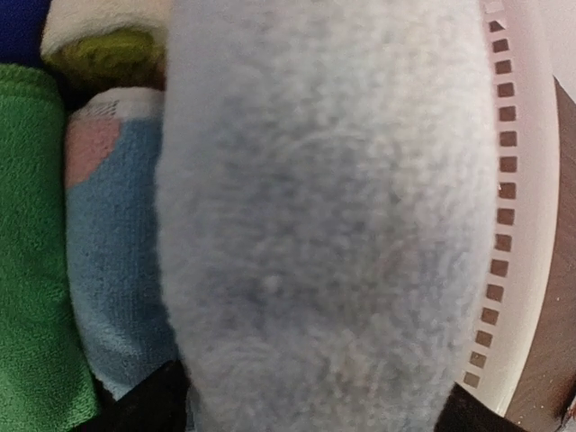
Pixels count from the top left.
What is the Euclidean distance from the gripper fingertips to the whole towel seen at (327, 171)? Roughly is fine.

Estimated at 7 centimetres.

